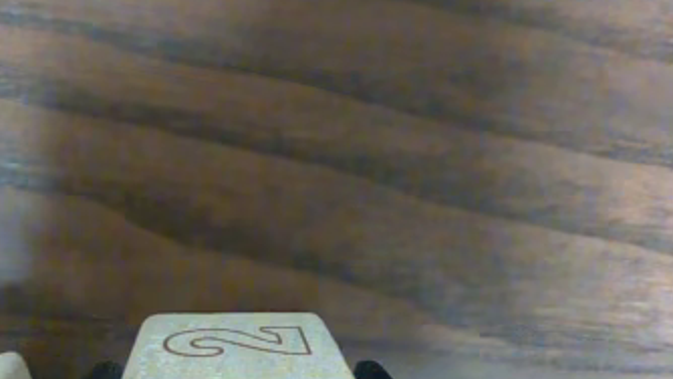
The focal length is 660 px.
Judging by depth only, is the spot at pixel [595, 35] nearer to the viewer than the spot at pixel [13, 11]? Answer yes or no.

no

I'd like the distance from the camera to the spot at pixel [381, 166].

4.4 inches

Distance between the spot at pixel [13, 11] and the spot at pixel [381, 166] please

2.5 inches

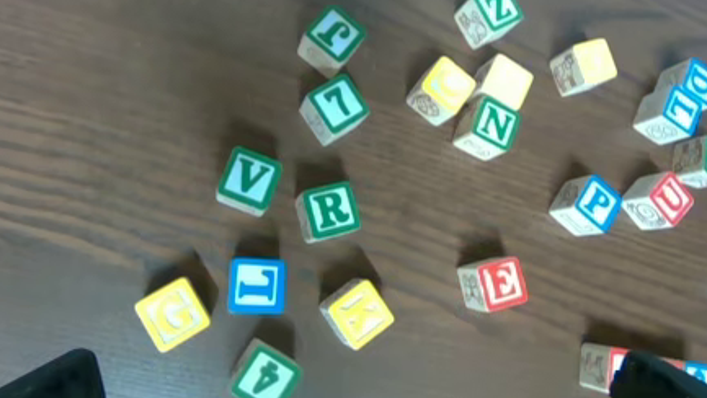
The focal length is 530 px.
I'd like the distance from the camera to the spot at pixel [252, 266].

11.7 inches

Distance between the spot at pixel [41, 106] and the spot at pixel [252, 266] please

6.2 inches

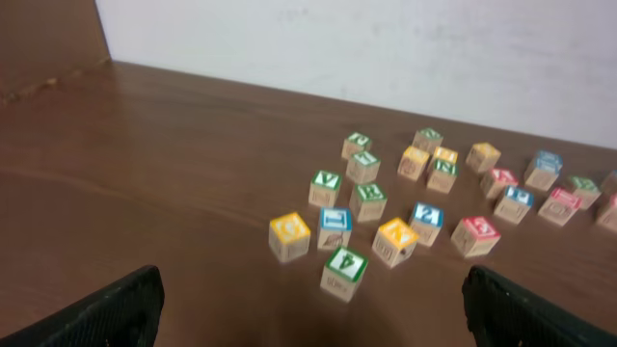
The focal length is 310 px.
I'd like the distance from the camera to the spot at pixel [194, 61].

24.1 inches

Distance between the spot at pixel [62, 287] and the spot at pixel [513, 183] please

19.2 inches

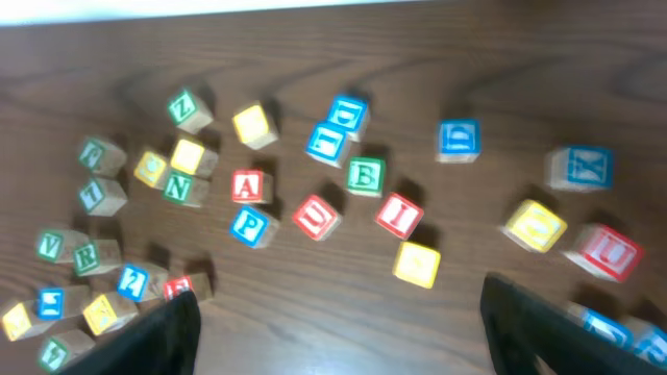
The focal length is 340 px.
I'd like the distance from the camera to the spot at pixel [65, 270].

15.3 inches

Distance between the spot at pixel [250, 197] and the spot at pixel [47, 311] please

10.0 inches

